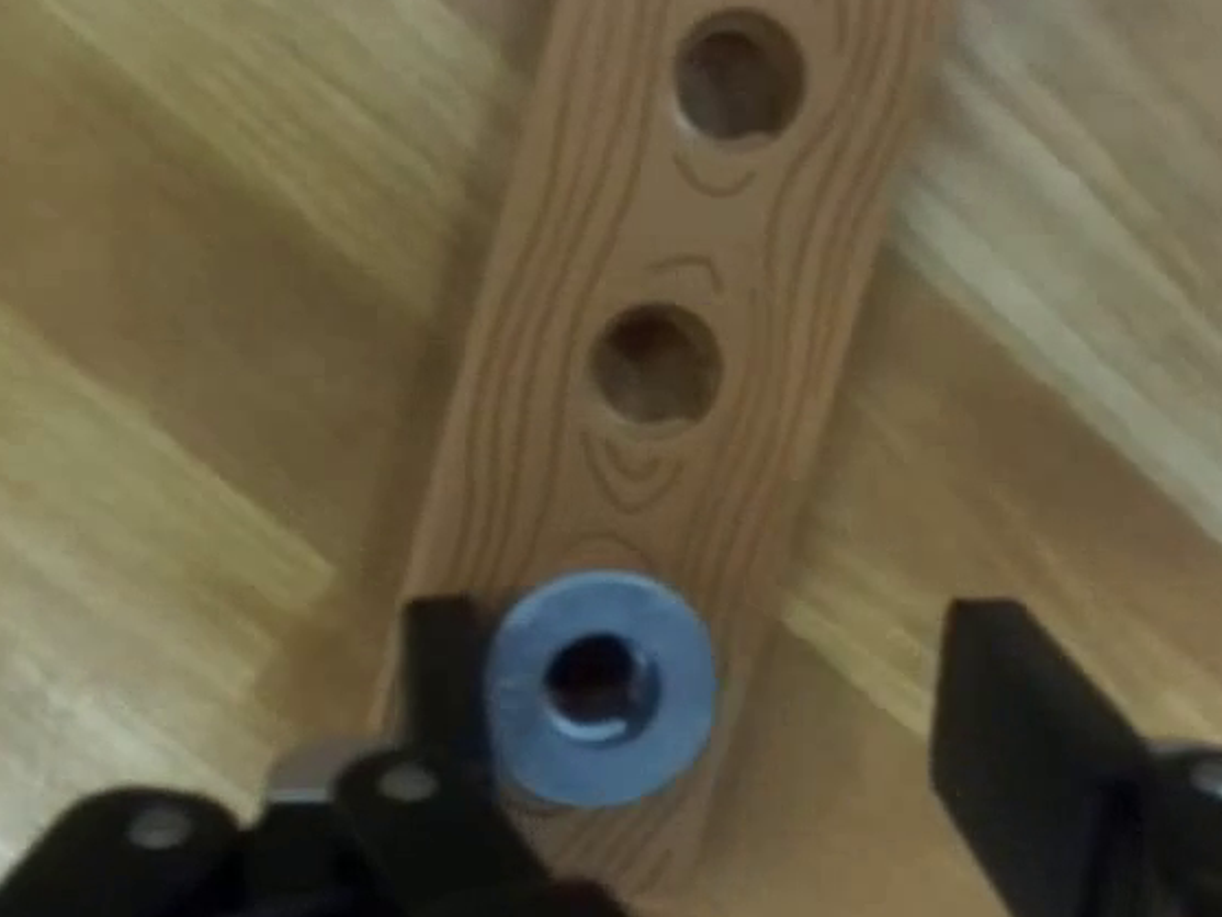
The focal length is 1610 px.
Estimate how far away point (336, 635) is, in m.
0.178
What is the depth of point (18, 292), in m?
0.169
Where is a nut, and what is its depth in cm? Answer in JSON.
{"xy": [597, 771], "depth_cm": 17.5}
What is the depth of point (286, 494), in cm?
17.5
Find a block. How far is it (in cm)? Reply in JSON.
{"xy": [698, 224], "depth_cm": 16.9}
